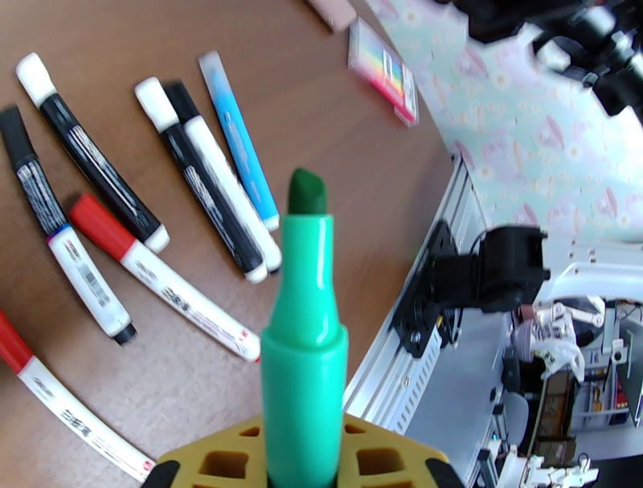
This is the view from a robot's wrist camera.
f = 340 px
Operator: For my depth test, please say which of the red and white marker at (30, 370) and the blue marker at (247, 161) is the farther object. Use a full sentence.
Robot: Looking at the red and white marker at (30, 370) and the blue marker at (247, 161), the one further back is the blue marker.
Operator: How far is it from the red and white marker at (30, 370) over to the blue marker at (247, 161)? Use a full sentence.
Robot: The segment joining the red and white marker at (30, 370) and the blue marker at (247, 161) has a length of 183 millimeters.
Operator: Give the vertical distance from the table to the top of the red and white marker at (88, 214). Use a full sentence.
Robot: The top of the red and white marker at (88, 214) is 16 millimeters above the table.
